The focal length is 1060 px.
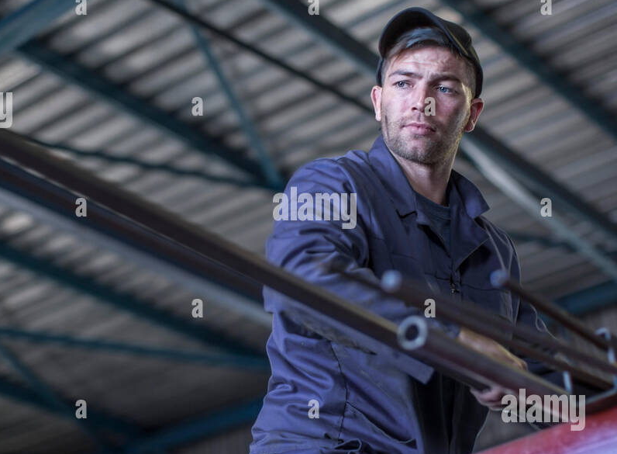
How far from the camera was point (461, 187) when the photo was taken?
3142 millimetres

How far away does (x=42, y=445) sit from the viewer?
14.8m

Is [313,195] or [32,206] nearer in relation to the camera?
[313,195]

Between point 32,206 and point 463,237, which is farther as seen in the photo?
point 32,206

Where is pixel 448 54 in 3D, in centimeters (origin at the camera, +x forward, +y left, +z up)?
(309, -41, 50)

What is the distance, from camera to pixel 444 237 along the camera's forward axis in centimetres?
294

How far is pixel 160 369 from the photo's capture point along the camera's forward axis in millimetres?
13015

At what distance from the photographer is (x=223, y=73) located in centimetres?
809

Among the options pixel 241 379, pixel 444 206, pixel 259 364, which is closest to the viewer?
pixel 444 206

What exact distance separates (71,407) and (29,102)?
5.35 meters

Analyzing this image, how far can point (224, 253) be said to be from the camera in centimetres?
161

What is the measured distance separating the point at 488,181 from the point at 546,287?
2935 millimetres

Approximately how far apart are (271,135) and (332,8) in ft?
5.21

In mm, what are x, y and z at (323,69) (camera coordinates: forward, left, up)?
(8592, -123, 1274)

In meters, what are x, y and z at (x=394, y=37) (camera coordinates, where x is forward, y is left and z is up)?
(3.16, -0.25, 0.56)

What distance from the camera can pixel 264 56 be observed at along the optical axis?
25.6ft

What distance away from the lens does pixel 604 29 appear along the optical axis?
27.6ft

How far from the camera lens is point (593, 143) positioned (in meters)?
9.71

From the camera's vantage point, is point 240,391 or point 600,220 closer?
point 600,220

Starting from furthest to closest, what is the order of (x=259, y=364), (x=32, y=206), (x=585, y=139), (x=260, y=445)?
(x=259, y=364)
(x=585, y=139)
(x=32, y=206)
(x=260, y=445)

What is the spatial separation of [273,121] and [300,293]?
742 centimetres

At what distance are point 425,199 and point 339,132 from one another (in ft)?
20.4

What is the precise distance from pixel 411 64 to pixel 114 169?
21.6ft
